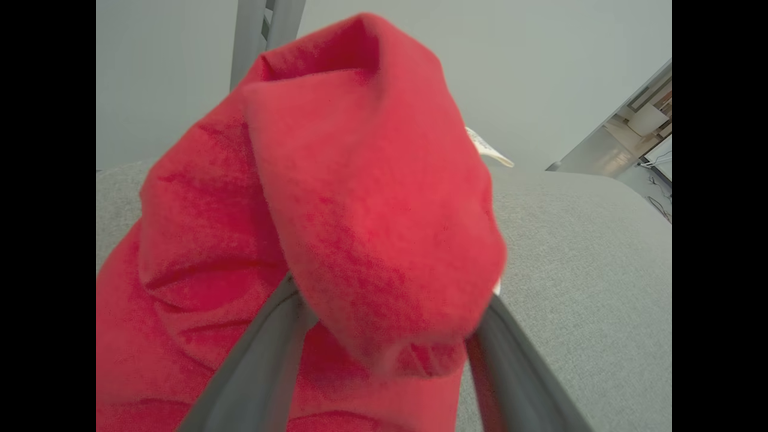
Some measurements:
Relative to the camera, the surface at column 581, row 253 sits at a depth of 34.0 cm.
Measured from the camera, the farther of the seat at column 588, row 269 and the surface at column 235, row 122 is the seat at column 588, row 269.
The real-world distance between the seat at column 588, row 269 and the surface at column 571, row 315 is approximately 9.1 cm.
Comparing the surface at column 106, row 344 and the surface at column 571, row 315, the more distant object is the surface at column 571, row 315.
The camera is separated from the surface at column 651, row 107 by 298.4 cm.
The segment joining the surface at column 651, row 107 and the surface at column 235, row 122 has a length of 414.4 cm.
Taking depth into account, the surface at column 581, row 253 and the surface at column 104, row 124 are 65.7 cm apart.
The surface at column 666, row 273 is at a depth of 41.9 cm.
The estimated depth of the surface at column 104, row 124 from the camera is 39.5 cm.
